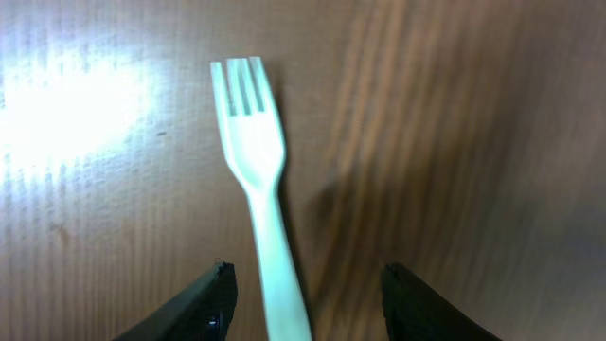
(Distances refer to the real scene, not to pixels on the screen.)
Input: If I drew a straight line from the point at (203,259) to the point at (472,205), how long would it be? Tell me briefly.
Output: ~14.4 centimetres
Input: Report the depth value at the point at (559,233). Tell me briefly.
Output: 17.6 centimetres.
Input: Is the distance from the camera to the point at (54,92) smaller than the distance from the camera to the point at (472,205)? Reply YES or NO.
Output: YES
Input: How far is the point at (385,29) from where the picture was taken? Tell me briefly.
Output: The point at (385,29) sits about 13.7 centimetres away.
